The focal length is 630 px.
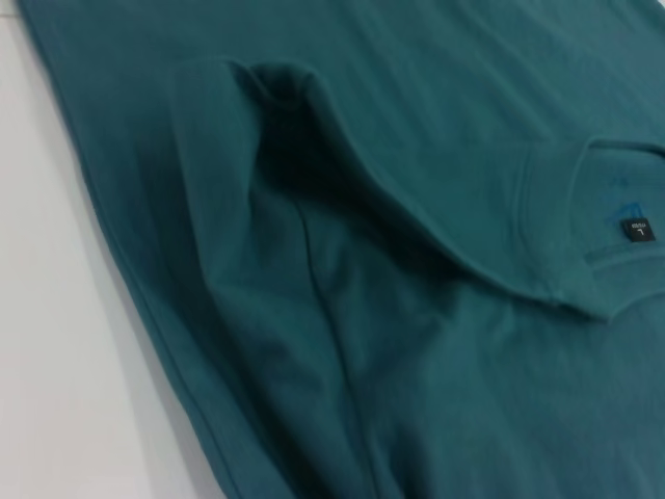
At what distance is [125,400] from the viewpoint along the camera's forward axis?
0.204m

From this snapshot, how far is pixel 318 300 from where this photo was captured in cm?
23.9

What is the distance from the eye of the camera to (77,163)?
0.246m

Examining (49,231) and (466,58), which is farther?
(466,58)

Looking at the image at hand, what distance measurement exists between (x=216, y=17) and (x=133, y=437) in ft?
0.693

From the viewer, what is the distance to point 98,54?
275 mm

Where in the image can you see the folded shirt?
[416,208]

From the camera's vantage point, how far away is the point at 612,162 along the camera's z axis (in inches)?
13.55

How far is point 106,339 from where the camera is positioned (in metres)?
0.212

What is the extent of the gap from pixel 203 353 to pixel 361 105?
166 millimetres

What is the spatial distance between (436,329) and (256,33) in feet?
0.580

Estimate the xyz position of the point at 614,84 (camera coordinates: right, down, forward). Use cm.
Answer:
(19.6, -11.5, 43.3)

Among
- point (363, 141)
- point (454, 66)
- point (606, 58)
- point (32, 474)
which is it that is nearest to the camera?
point (32, 474)

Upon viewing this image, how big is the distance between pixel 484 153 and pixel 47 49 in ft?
0.699

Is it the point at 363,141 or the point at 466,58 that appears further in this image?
the point at 466,58

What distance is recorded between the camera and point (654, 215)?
352 mm

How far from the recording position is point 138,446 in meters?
0.198

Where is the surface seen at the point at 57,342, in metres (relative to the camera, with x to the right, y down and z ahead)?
(-0.086, 0.029, 0.206)
